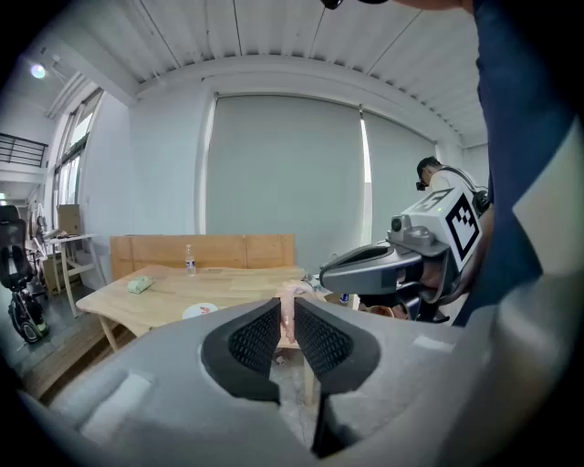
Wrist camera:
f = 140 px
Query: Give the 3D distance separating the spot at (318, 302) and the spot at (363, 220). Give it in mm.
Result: 1726 millimeters
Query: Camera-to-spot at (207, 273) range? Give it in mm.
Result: 941 millimeters
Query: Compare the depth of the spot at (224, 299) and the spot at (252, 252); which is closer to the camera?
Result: the spot at (224, 299)
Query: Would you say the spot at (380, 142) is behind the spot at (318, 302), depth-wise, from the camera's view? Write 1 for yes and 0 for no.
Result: 1
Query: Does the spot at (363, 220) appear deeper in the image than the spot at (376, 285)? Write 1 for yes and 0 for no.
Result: 1
